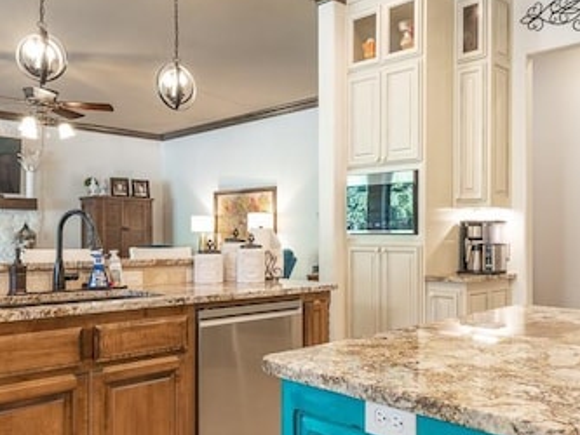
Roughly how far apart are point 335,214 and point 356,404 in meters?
3.07

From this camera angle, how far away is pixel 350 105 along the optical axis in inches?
171

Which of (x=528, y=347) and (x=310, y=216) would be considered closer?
(x=528, y=347)

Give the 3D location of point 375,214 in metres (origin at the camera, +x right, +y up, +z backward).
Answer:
(0.60, 0.02, -4.14)

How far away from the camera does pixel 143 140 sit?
10.3 metres

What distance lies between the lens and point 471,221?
415cm

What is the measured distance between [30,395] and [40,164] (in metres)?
7.49

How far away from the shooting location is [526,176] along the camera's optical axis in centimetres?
399

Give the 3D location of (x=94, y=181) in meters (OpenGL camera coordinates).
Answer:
(-2.86, 0.52, -9.46)

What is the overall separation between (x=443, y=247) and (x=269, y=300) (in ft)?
4.88

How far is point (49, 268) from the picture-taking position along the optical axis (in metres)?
2.98

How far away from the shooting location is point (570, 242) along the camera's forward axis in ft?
15.8

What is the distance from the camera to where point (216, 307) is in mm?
2858

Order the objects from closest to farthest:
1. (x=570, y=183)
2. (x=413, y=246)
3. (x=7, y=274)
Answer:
(x=7, y=274) → (x=413, y=246) → (x=570, y=183)

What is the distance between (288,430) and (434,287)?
2555 millimetres

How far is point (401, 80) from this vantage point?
403 centimetres

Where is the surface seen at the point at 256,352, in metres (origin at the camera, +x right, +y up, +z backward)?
(-0.16, -0.67, -3.02)

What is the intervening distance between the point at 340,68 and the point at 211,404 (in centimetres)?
255

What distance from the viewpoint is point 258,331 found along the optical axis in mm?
3019

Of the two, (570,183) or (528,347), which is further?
(570,183)

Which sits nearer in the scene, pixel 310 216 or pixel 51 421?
pixel 51 421

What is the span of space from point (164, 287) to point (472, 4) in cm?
273

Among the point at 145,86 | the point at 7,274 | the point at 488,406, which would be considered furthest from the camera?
the point at 145,86
